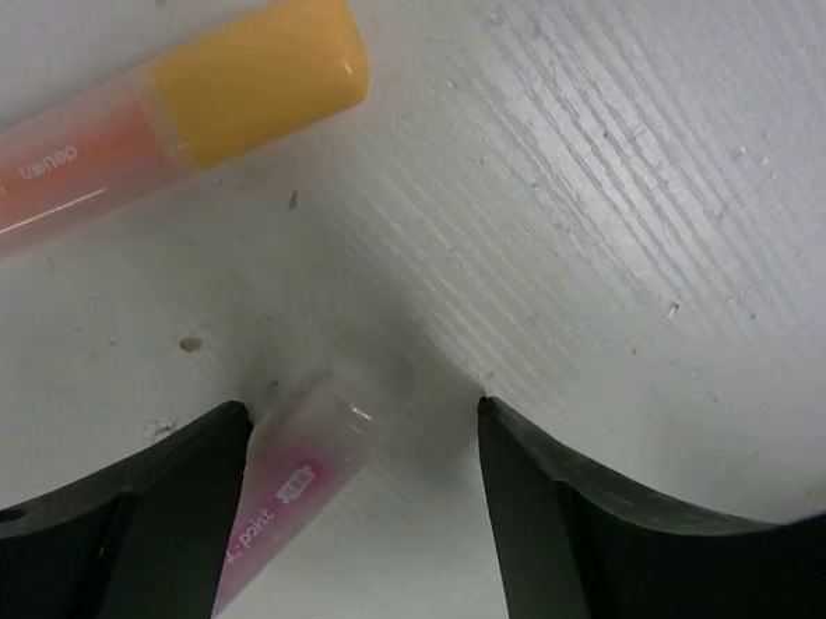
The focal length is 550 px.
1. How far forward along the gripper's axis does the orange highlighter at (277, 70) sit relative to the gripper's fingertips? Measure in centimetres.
2.8 cm
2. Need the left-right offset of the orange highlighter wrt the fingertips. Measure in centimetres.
left by 1.5 cm
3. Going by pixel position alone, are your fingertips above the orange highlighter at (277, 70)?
no
